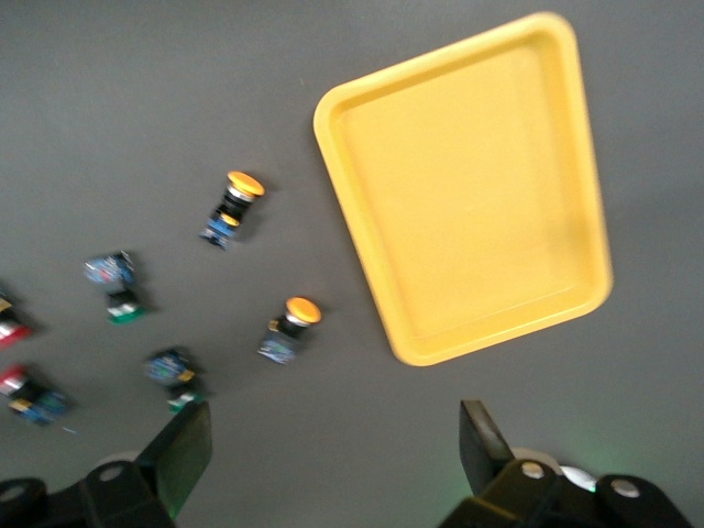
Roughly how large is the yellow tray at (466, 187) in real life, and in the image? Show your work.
True span ~ 33.3 cm
Opposite edges: (433, 52), (533, 332)
Span in the image = sqrt((533 - 433)**2 + (332 - 52)**2) = 297 px
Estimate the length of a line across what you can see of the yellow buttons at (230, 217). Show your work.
True span ~ 8.2 cm
Opposite edges: (218, 245), (250, 175)
Span in the image = sqrt((250 - 218)**2 + (245 - 175)**2) = 77 px
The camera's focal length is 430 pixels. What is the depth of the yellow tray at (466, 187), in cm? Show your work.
Depth = focal length * true span / span in the image = 430 * 33.3 / 297 = 48.2 cm
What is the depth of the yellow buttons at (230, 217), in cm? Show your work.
Depth = focal length * true span / span in the image = 430 * 8.2 / 77 = 45.8 cm
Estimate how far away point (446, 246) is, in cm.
49.8
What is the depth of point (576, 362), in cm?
56.5
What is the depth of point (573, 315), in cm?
50.8
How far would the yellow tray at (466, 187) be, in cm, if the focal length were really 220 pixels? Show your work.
Depth = focal length * true span / span in the image = 220 * 33.3 / 297 = 24.7 cm
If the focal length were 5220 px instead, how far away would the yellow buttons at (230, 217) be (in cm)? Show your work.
Depth = focal length * true span / span in the image = 5220 * 8.2 / 77 = 555.9 cm
